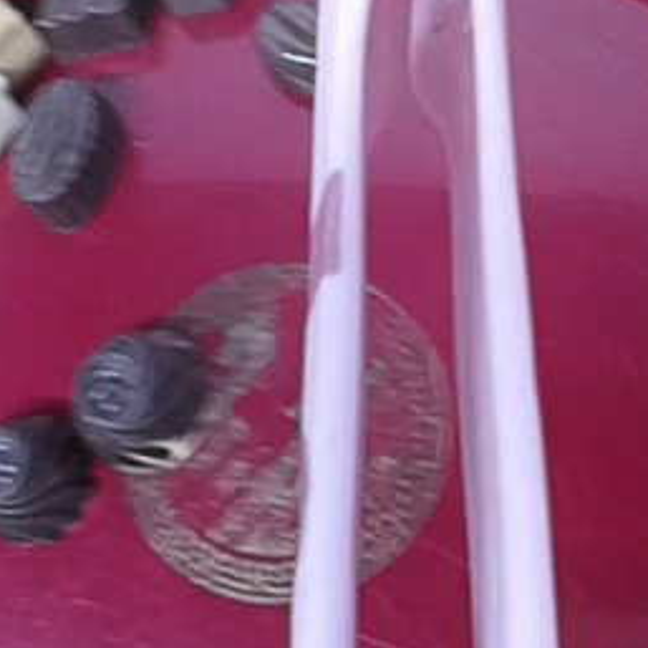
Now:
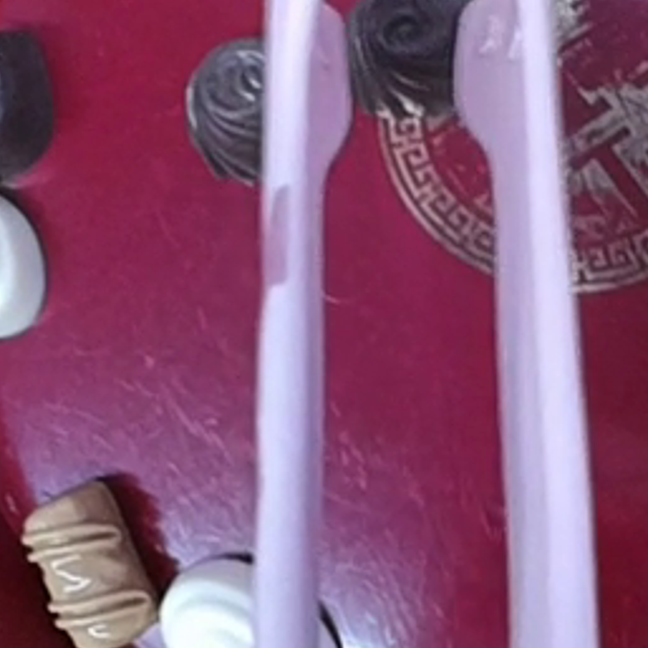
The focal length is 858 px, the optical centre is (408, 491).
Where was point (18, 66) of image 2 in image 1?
out of view
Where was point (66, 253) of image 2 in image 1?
out of view
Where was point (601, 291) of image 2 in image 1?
hidden
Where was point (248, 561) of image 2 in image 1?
out of view
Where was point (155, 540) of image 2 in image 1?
out of view
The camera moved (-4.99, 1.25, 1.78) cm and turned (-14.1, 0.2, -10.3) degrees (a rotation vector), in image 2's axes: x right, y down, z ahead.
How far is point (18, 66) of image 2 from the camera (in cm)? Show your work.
In image 1: out of view, so can't triangulate
Depth by eye ≈ 14.8 cm
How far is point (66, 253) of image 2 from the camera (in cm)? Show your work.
In image 1: out of view, so can't triangulate
Depth by eye ≈ 16.0 cm
